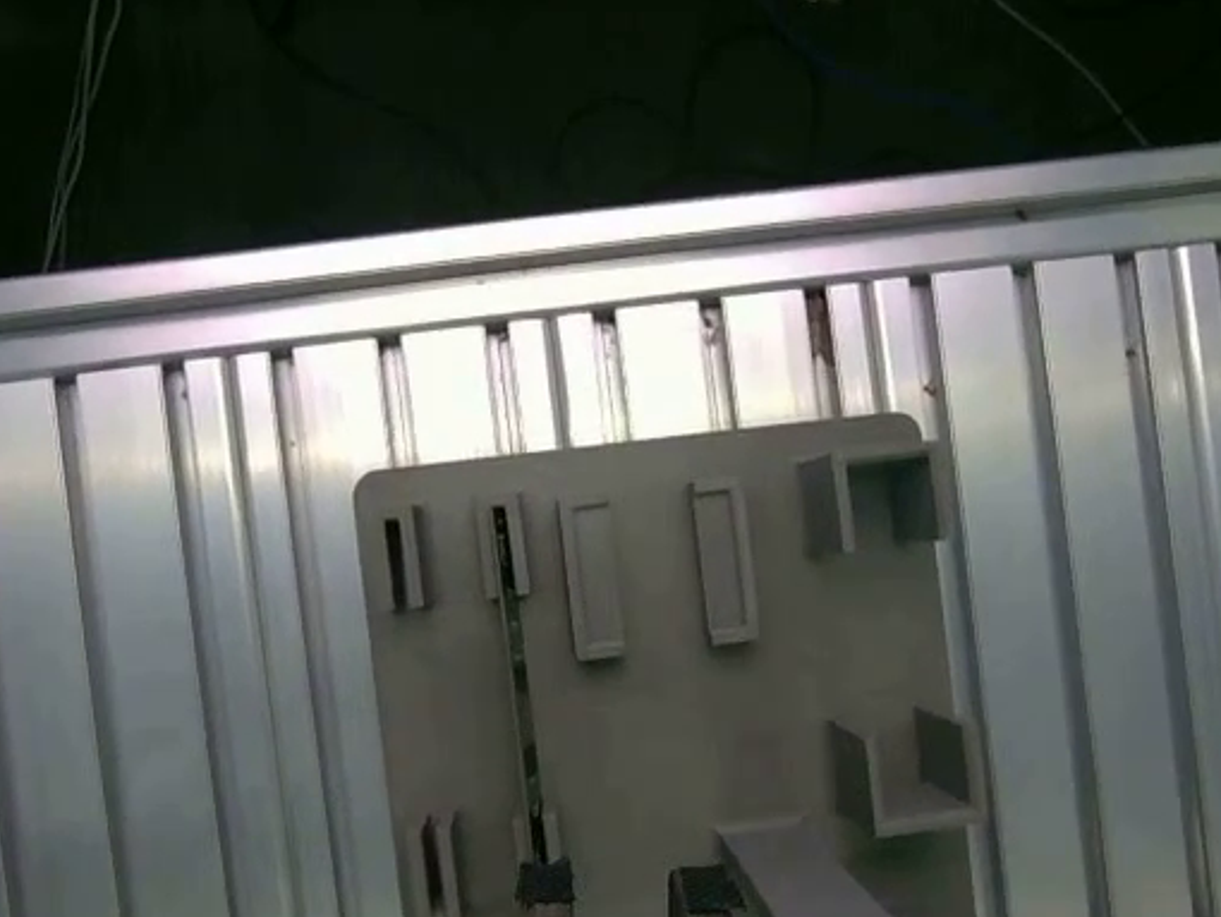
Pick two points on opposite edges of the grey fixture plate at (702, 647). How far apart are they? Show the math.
Real span ≈ 20.5 cm
Edge pixels: (388, 767), (949, 699)
Span in the image = sqrt((949 - 388)^2 + (767 - 699)^2) = 565 px
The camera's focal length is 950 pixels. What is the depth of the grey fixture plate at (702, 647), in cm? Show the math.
Distance = focal length * real span / span in the image = 950 * 20.5 / 565 = 34.5 cm
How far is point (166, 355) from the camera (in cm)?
34.7
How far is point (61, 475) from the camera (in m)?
0.346
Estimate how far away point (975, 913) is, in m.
0.345
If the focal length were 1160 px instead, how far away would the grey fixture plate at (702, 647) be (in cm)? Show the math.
Distance = focal length * real span / span in the image = 1160 * 20.5 / 565 = 42.1 cm
